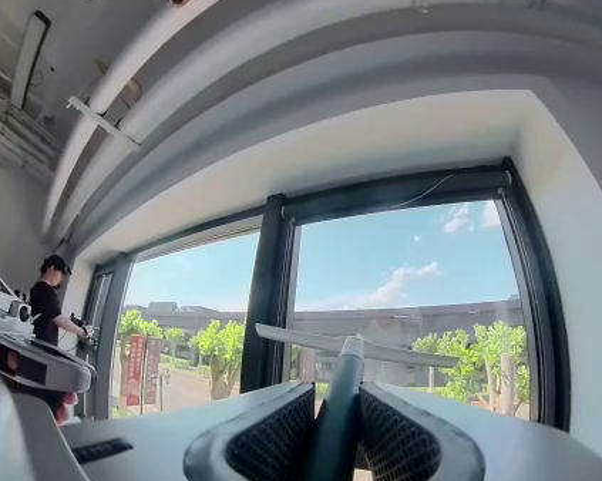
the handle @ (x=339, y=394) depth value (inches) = 4
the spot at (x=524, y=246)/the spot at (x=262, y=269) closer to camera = spot at (x=524, y=246)
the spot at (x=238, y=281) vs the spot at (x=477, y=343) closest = spot at (x=477, y=343)
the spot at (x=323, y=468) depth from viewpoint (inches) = 2
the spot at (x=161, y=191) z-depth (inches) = 39
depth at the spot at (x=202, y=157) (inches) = 35
